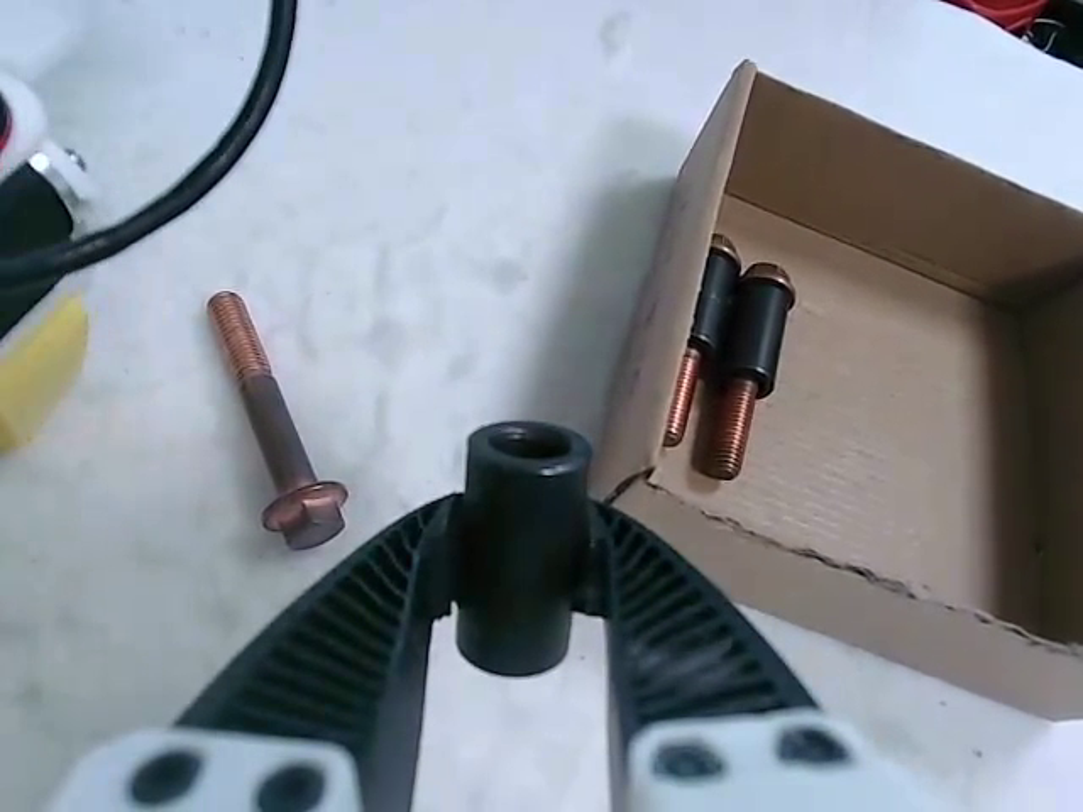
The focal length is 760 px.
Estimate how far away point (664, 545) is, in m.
0.117
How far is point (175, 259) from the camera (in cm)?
22.6
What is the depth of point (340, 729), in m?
0.081
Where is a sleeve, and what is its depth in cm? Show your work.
Pixel: (527, 584)
Edges: (511, 675), (535, 422)
Size in pixels = √((535 - 511)² + (675 - 422)²) = 254 px
True size ≈ 4.1 cm
Distance from the camera = focal length · true size / size in pixels = 760 · 4.1 / 254 = 12.3 cm
